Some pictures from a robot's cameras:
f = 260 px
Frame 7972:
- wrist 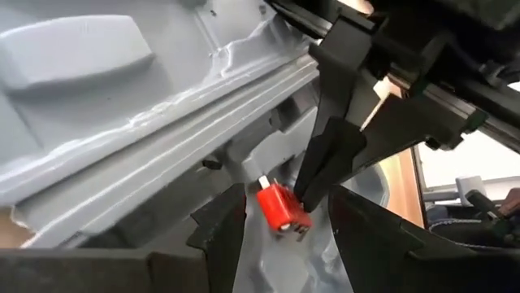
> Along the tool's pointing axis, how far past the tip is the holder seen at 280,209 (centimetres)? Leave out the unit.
1.3
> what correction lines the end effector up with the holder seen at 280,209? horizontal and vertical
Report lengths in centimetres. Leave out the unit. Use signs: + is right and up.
(-0.1, -1.6)
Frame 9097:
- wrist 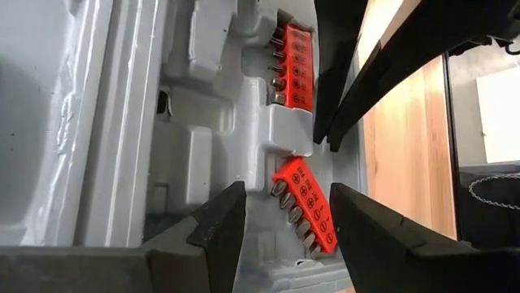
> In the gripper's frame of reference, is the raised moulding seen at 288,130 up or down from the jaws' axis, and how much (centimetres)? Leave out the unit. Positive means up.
2.0
